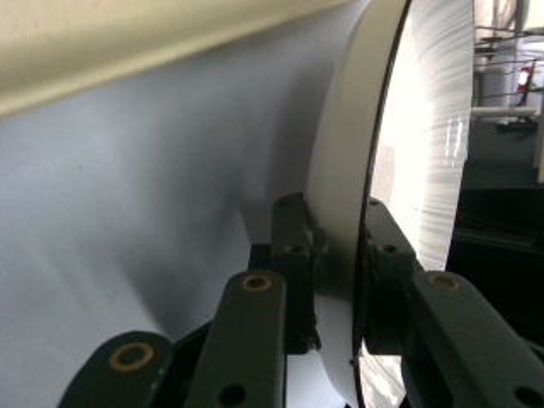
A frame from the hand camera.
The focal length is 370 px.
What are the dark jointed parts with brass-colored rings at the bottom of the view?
Your gripper's fingers and linkages
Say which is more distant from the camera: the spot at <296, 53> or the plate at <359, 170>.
The spot at <296, 53>.
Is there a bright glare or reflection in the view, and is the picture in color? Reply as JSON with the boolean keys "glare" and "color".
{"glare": true, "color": true}
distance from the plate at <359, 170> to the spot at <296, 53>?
82 millimetres.
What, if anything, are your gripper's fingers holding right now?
The rim of a plate or shallow dish
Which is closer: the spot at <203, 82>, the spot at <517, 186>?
The spot at <203, 82>.
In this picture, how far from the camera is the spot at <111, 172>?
91 millimetres.
